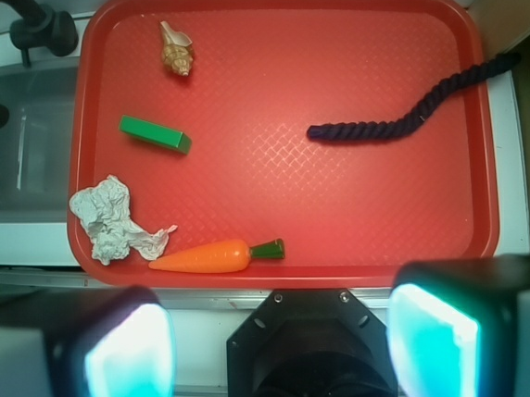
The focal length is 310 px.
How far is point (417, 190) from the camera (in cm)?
29.5
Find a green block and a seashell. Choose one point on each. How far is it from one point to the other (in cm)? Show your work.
Green block: at (155, 133), depth ≈ 27.4 cm
Seashell: at (175, 49), depth ≈ 27.4 cm
Difference across the image ≈ 8.0 cm
Depth difference = 27.4 − 27.4 = 0.0 cm
Total distance = √(difference across the image² + depth difference²) = √(8.0² + 0.0²) = 8.0 cm
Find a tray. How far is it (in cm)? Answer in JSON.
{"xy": [278, 276], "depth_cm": 27.8}
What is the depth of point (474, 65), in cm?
29.6
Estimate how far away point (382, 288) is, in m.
0.284
